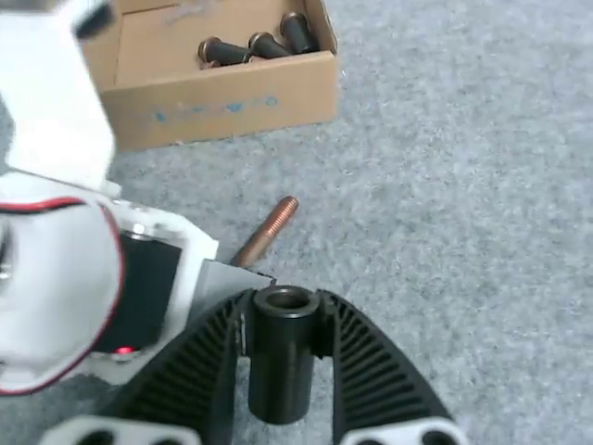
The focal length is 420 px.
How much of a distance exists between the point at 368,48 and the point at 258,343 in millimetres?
245

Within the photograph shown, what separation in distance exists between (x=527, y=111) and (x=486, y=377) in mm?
163

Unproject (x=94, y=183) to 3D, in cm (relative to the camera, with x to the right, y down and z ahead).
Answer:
(-5.8, -1.1, 11.6)

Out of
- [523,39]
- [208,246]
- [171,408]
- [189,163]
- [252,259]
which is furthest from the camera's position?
[523,39]

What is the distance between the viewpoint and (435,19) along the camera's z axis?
304 millimetres

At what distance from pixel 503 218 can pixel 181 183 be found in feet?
0.587

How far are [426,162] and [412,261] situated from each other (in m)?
0.064

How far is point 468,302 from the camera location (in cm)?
19.8

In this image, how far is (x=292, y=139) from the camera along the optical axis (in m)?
0.255

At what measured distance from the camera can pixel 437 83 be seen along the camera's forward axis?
0.271m

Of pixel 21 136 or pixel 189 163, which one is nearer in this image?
pixel 21 136

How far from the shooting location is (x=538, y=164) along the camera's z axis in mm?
235

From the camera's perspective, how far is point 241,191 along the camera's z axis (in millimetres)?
238

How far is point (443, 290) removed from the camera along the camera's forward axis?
20.2 cm

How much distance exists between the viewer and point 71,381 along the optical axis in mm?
193

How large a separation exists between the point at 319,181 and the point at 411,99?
0.280 feet

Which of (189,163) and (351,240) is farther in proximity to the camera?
(189,163)

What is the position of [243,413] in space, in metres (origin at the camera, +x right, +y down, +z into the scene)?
(-0.027, 0.082, 0.180)

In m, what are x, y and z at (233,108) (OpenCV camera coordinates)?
(-0.042, -0.066, 0.240)

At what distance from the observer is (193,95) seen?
0.229 metres

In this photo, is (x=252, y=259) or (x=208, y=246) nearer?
(x=208, y=246)

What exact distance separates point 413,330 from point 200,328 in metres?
0.120

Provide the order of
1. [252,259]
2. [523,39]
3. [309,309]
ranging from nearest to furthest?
[309,309]
[252,259]
[523,39]
